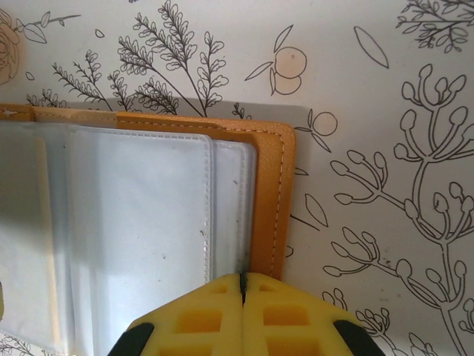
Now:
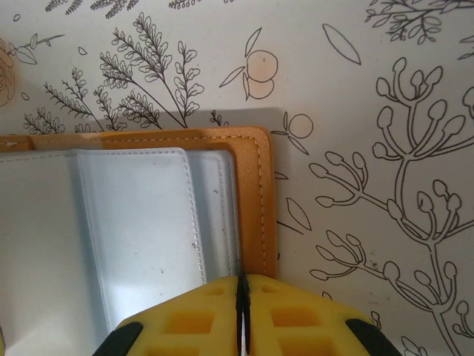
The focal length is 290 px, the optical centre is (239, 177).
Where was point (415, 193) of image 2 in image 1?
[431, 194]
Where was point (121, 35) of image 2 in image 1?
[144, 21]
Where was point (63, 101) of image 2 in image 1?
[73, 84]
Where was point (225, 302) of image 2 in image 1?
moved
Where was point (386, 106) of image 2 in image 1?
[410, 109]
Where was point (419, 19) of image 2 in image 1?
[447, 29]
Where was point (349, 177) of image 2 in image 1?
[369, 176]
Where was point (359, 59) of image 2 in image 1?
[387, 63]
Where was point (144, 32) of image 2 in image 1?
[169, 19]
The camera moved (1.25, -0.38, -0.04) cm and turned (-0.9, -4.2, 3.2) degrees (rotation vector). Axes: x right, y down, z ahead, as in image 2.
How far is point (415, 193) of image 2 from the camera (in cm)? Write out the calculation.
In image 1: (431, 194)
Lens distortion: small
Without the rotation = (431, 194) rotated by (0.9, 4.2, -3.2) degrees = (464, 178)
Disparity in x = 464 - 415 = 49 px
Pixels from centre = 464 - 239 = 225 px
Depth = (focal length * move right - pixels from centre * move ahead) / disparity = (290 * 1.25 - 225 * (-0.04)) / 49 = (362.5 - (-9)) / 49 = 371.5 / 49 = 7.6 cm
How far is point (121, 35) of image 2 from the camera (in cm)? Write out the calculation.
In image 1: (144, 21)
Lens distortion: small
Without the rotation = (144, 21) rotated by (0.9, 4.2, -3.2) degrees = (158, 24)
Disparity in x = 158 - 121 = 37 px
Pixels from centre = 158 - 239 = -81 px
Depth = (focal length * move right - pixels from centre * move ahead) / disparity = (290 * 1.25 - (-81) * (-0.04)) / 37 = (362.5 - 3.24) / 37 = 359.26 / 37 = 9.7 cm
